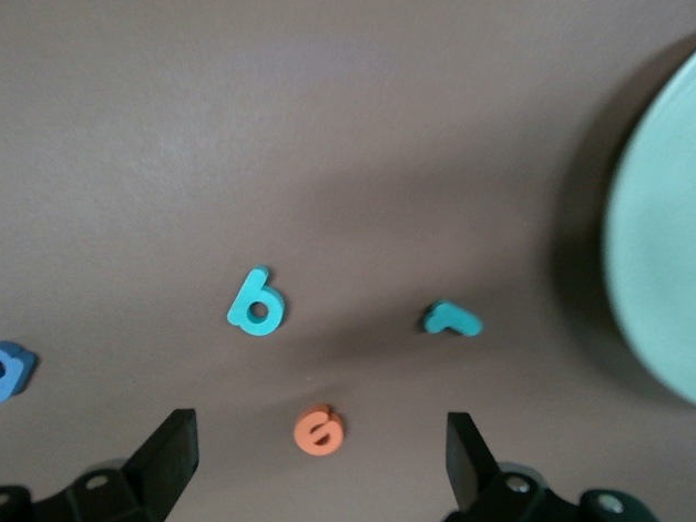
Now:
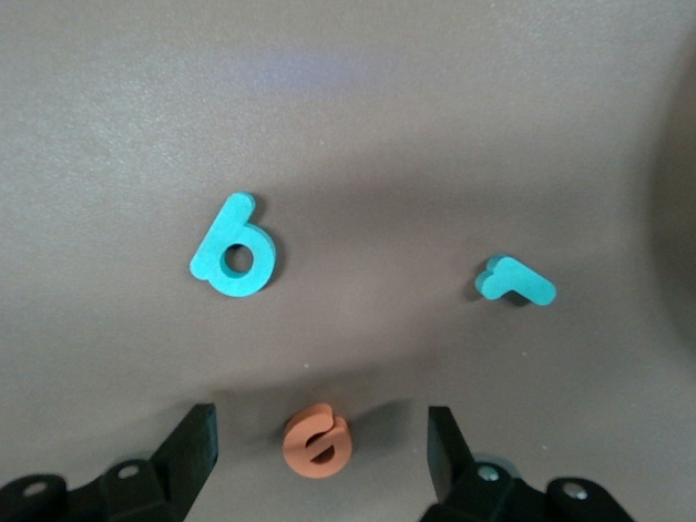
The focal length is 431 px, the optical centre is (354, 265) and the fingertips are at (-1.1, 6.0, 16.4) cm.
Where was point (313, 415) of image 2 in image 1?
[315, 412]
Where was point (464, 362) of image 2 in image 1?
[419, 375]
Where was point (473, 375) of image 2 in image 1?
[426, 384]
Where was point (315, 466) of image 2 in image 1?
[317, 446]
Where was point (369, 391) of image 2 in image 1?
[353, 395]
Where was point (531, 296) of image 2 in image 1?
[464, 329]
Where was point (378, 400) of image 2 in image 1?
[359, 401]
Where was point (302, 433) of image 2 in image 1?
[307, 424]
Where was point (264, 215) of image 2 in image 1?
[275, 279]
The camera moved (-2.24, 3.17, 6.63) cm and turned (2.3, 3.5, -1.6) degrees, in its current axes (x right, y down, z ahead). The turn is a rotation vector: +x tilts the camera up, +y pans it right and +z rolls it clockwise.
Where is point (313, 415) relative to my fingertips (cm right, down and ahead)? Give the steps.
Match in image 1: (315, 412)
Lens distortion: small
Corrected for the turn = (315, 412) rotated by (-2.3, -3.5, 1.6) degrees = (283, 431)
Parallax in x = 283 - 313 = -30 px
Pixels from centre = 283 - 354 = -71 px
Depth = (focal length * move right - pixels from centre * move ahead) / parallax = (431 * (-2.24) - (-71) * 6.63) / (-30) = (-965.44 - (-470.73)) / (-30) = -494.71 / (-30) = 16.5 cm
Right of the camera = (x - centre x) * depth / focal length = (313 - 354) * 16.5 / 431 = -1.6 cm
Down from the camera = (y - centre y) * depth / focal length = (415 - 265) * 16.5 / 431 = 5.7 cm
Offset = (right, down, depth) - fingertips = (-1.6, 5.7, 16.5) - (-1.1, 6.0, 16.4) = (-0.5, -0.3, 0.1) cm
Between the fingers? yes
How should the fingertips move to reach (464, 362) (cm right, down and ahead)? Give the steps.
Match in image 1: (419, 375)
Lens distortion: small
Corrected for the turn = (419, 375) rotated by (-2.3, -3.5, 1.6) degrees = (390, 394)
Parallax in x = 390 - 464 = -74 px
Pixels from centre = 390 - 354 = 36 px
Depth = (focal length * move right - pixels from centre * move ahead) / parallax = (431 * (-2.24) - 36 * 6.63) / (-74) = (-965.44 - 238.68) / (-74) = -1204.12 / (-74) = 16.3 cm
Right of the camera = (x - centre x) * depth / focal length = (464 - 354) * 16.3 / 431 = 4.2 cm
Down from the camera = (y - centre y) * depth / focal length = (362 - 265) * 16.3 / 431 = 3.7 cm
Offset = (right, down, depth) - fingertips = (4.2, 3.7, 16.3) - (-1.1, 6.0, 16.4) = (5.3, -2.3, -0.1) cm
Between the fingers? no
